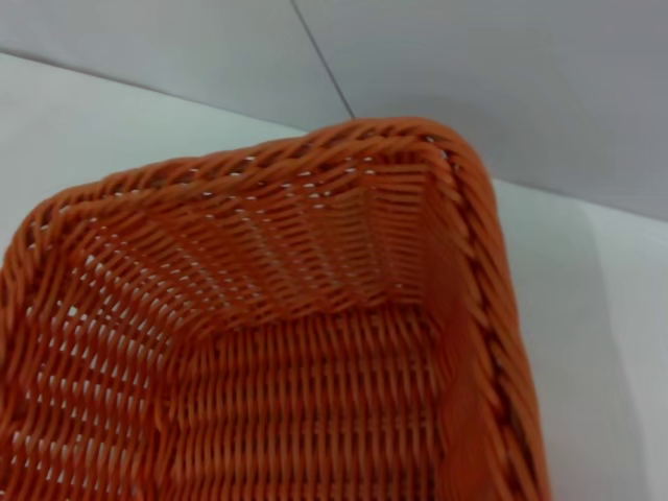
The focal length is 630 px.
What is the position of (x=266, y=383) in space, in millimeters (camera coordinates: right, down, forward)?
(-34, 60, 289)

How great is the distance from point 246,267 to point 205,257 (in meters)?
0.02

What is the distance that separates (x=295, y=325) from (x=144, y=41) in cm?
20.1

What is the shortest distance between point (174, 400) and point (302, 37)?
177 millimetres

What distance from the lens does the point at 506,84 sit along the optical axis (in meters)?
0.24

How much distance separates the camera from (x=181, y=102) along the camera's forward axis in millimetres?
429

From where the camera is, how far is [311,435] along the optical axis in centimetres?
26.4

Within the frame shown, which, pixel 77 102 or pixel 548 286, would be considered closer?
pixel 548 286

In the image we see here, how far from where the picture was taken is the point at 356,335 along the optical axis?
283 millimetres

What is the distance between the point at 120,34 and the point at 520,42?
269 millimetres

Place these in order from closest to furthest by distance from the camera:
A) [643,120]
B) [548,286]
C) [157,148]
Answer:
[643,120], [548,286], [157,148]

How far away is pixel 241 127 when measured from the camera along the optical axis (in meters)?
0.39

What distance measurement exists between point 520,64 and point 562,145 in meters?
0.04

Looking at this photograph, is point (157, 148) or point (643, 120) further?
point (157, 148)

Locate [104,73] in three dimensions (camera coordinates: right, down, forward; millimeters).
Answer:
(-175, -132, 472)

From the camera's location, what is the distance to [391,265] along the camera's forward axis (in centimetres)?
26.6

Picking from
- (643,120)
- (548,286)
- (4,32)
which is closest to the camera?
(643,120)

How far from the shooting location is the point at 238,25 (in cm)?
30.2

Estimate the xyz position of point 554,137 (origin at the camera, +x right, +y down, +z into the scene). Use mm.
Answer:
(84, -45, 249)

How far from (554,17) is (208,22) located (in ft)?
0.60

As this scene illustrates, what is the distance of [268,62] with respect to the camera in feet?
1.04

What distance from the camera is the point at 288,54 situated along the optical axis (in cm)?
30.1

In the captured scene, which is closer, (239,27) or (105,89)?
(239,27)
